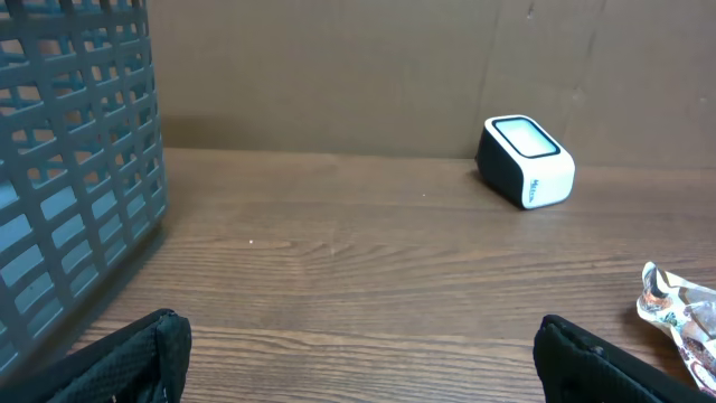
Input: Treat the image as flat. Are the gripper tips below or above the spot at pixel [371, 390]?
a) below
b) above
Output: b) above
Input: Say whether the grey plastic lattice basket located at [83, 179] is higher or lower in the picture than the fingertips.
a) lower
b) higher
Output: b) higher
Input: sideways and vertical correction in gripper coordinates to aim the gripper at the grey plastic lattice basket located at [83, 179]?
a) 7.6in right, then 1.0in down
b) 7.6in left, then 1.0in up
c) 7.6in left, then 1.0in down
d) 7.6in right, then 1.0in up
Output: c) 7.6in left, then 1.0in down
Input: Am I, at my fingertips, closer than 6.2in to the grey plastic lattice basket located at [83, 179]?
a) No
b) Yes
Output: a) No
